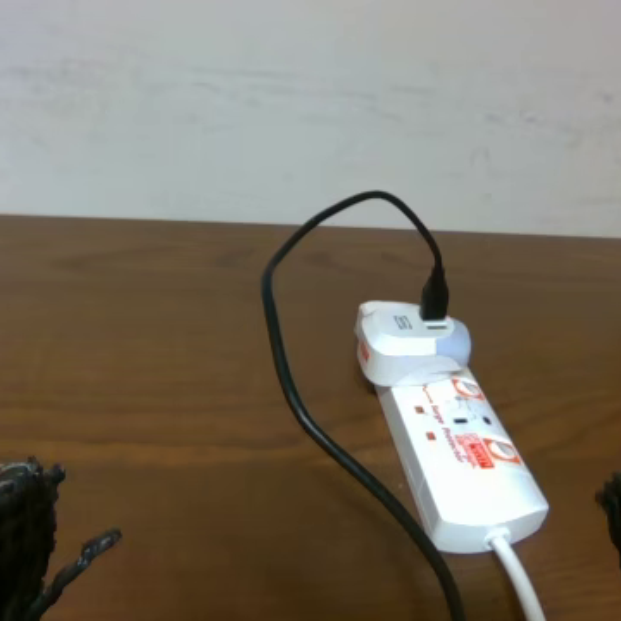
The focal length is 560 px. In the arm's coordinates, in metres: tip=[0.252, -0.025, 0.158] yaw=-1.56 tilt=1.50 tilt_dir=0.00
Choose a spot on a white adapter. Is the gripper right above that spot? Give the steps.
White adapter: pixel (482, 501)
Where the gripper would land: below the image
Gap right in the image ~ 0.092 m
Gap up in the image ~ 0.135 m
Image right, in the arm's axes = (cos(yaw), sin(yaw)) = (cos(-1.56), sin(-1.56)) = (0.011, -1.000)
Image up, in the arm's axes = (-sin(yaw), cos(yaw)) = (1.000, 0.011)
Move = gap right * image right + gap up * image up = 0.092 * (0.011, -1.000) + 0.135 * (1.000, 0.011) = (0.136, -0.091) m
Target = tip + move = (0.252, -0.025) + (0.136, -0.091) = (0.388, -0.116) m
Distance to move = sqrt(0.136**2 + (-0.091)**2) = 0.164 m
Lined up (within 0.02 m)? 0.164 >= 0.02, so no
